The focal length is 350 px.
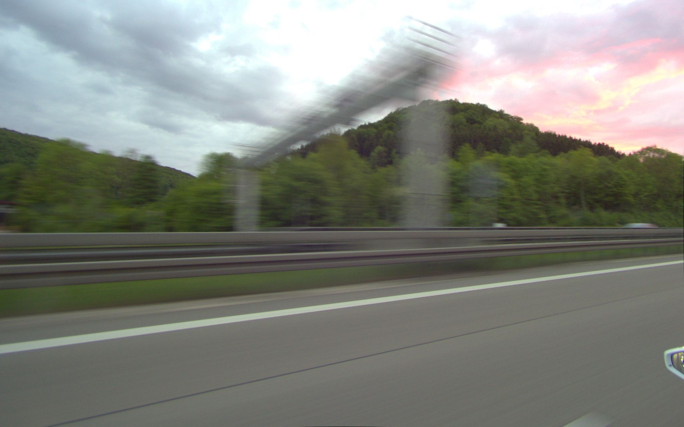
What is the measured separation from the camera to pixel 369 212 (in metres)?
72.1

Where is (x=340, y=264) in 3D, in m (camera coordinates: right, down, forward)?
(-0.10, 0.96, 7.25)

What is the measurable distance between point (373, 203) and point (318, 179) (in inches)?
1100

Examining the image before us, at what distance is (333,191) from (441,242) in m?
33.6

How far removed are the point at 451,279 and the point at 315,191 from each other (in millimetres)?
33355

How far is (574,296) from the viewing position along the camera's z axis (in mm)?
6860

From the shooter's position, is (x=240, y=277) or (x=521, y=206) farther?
(x=521, y=206)

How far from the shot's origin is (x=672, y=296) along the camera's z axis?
6891mm

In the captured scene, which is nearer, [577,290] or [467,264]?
[577,290]

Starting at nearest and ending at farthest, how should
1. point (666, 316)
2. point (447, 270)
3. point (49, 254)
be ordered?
1. point (666, 316)
2. point (49, 254)
3. point (447, 270)

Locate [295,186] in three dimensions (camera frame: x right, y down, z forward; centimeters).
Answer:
(-599, -349, 4274)

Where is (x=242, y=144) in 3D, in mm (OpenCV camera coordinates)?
(-7705, -5230, 26544)

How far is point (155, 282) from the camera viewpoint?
6.63 meters

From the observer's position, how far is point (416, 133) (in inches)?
415

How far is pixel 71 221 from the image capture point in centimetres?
6678

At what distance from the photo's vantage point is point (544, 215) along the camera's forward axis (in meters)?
61.3

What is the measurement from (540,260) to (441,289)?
6947mm

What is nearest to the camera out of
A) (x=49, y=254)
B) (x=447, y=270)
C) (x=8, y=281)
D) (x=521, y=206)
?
(x=8, y=281)

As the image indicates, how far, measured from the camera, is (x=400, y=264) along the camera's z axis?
8.94 metres

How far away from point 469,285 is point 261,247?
216 inches

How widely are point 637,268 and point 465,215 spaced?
45696 millimetres

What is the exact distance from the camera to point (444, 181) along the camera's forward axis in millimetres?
61756

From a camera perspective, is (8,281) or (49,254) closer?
(8,281)
